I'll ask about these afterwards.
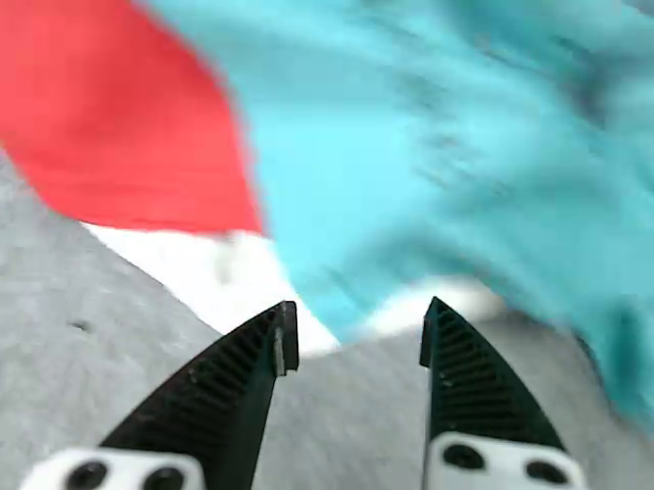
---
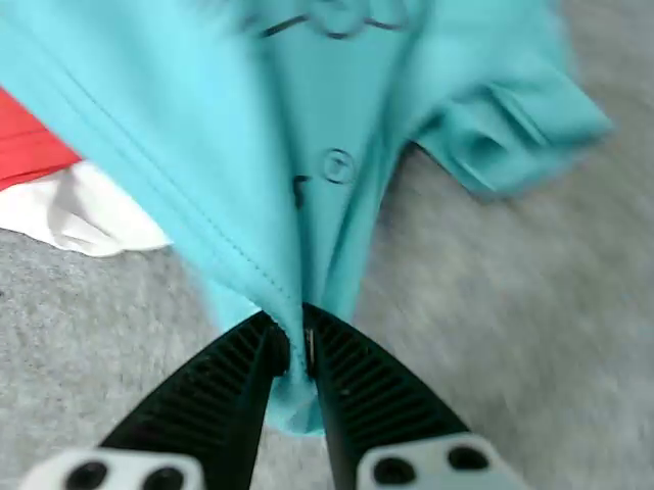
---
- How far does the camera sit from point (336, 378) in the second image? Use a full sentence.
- Looking through the camera, point (336, 378) in the second image is about 101 millimetres away.
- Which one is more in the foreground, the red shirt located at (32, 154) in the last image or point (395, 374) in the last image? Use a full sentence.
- In the comparison between the red shirt located at (32, 154) in the last image and point (395, 374) in the last image, the closer to the camera is point (395, 374) in the last image.
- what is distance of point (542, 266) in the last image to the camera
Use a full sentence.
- Point (542, 266) in the last image is at a depth of 248 millimetres.
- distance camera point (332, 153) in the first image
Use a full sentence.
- The camera sees point (332, 153) in the first image at a depth of 183 millimetres.
